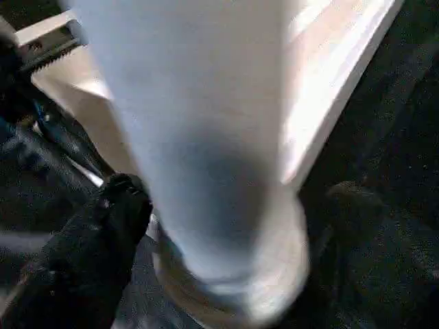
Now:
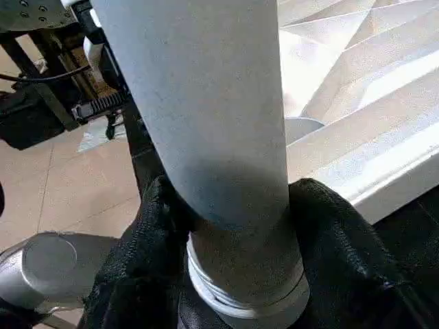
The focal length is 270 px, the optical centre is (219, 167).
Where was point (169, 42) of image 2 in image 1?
moved
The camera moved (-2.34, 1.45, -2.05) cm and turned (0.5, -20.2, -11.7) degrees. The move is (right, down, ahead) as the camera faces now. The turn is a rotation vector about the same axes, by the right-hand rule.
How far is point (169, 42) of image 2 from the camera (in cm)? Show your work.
In image 1: it moved, so can't triangulate
Depth ≈ 6.4 cm
